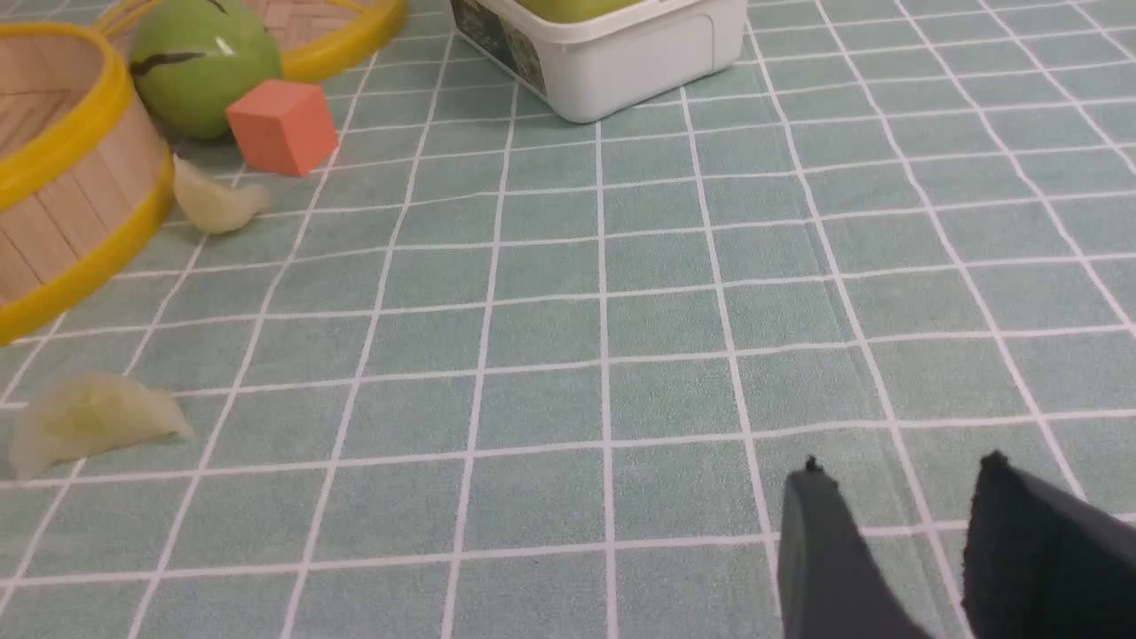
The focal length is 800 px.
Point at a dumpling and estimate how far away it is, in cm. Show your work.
Location: (96, 414)
Opposite edges: (81, 373), (102, 450)
Size in the image = sqrt((102 - 81)^2 + (450 - 373)^2) = 80 px
Actual size: about 3.2 cm
Distance = focal length * actual size / size in the image = 800 * 3.2 / 80 = 32.0 cm
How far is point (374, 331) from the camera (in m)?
0.352
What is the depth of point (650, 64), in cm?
45.5
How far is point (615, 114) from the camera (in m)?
0.472
